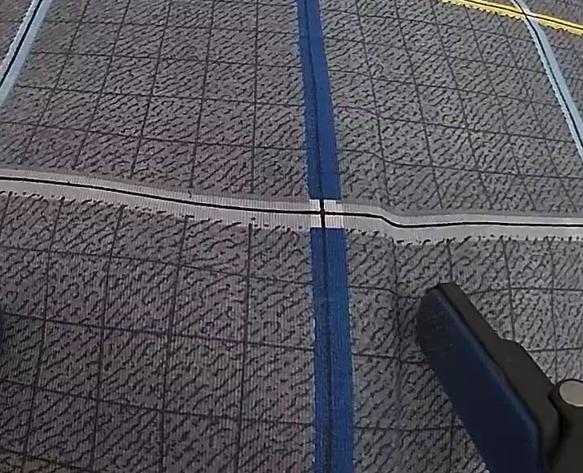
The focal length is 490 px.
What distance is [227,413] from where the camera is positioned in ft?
0.35

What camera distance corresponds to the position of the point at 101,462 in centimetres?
9.6

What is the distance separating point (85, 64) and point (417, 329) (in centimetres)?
13.0

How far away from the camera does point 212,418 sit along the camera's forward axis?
0.10 metres

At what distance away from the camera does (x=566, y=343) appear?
12.2 cm

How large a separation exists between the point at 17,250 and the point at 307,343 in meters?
0.08

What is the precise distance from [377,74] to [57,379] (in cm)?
13.3

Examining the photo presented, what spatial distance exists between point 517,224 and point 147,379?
0.11 metres

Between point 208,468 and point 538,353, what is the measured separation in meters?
0.09

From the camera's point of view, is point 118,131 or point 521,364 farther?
point 118,131

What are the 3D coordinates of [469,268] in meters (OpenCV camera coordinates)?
(0.049, 0.010, 0.129)

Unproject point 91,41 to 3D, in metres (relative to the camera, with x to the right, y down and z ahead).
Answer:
(-0.068, -0.066, 0.150)

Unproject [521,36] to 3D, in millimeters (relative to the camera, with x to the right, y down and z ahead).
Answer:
(101, -78, 180)

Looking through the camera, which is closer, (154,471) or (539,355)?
(154,471)

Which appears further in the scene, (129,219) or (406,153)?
(406,153)

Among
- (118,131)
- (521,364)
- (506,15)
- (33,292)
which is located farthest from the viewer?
(506,15)

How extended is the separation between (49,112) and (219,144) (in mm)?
55

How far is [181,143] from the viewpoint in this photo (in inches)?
5.33

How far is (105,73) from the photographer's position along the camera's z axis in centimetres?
14.4

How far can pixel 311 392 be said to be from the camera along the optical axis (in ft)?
0.36

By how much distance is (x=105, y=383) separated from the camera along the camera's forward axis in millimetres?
104

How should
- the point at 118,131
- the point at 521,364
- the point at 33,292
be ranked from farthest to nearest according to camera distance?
the point at 118,131 > the point at 33,292 > the point at 521,364

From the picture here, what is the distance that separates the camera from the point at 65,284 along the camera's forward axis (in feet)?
0.37
